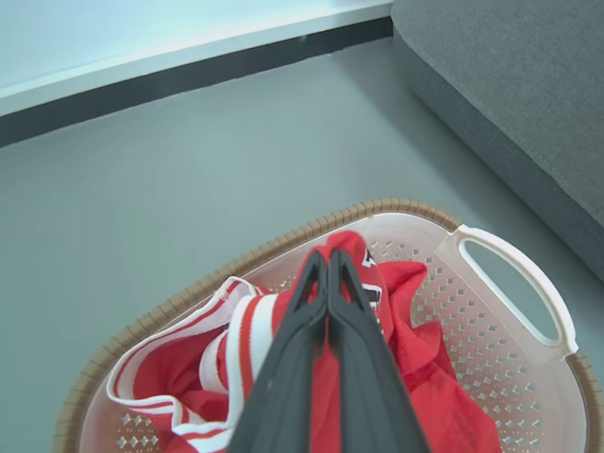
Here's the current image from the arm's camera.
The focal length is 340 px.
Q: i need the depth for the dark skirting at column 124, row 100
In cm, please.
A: 47.5 cm
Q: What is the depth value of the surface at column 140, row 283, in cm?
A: 35.8 cm
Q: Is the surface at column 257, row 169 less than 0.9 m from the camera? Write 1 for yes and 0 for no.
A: 1
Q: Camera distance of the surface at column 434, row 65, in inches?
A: 16.1 in
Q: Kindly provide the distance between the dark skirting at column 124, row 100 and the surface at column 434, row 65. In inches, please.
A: 16.1 in
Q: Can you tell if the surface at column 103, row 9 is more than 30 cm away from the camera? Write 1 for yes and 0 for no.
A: 1
